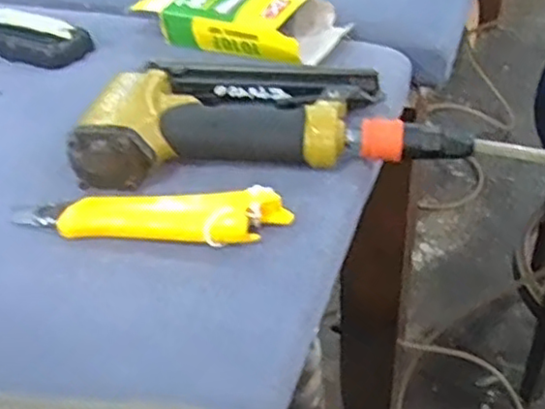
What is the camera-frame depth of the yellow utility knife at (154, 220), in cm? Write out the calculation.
Opposite edges: (15, 223), (284, 205)
Physical span across the line of sight ≈ 16.3 cm
Span in the image = √((284 - 15)² + (223 - 205)²) = 270 px
Focal length ≈ 670 px
Distance from the camera = focal length · physical span / span in the image = 670 · 16.3 / 270 = 40.4 cm
